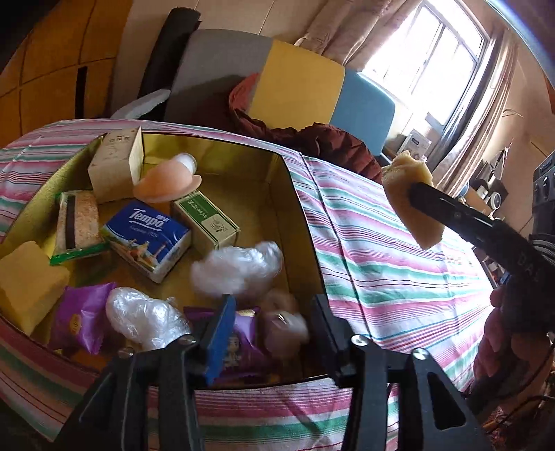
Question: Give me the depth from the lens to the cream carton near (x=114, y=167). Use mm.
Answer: 162 millimeters

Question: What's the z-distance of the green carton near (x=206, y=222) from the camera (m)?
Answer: 0.174 meters

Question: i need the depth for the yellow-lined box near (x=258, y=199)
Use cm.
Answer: 27.6 centimeters

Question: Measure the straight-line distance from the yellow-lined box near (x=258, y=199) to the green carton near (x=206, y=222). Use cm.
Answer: 11.6 centimeters

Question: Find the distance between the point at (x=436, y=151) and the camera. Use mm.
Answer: 1294 millimeters

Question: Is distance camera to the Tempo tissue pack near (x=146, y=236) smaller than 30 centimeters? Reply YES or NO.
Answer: YES

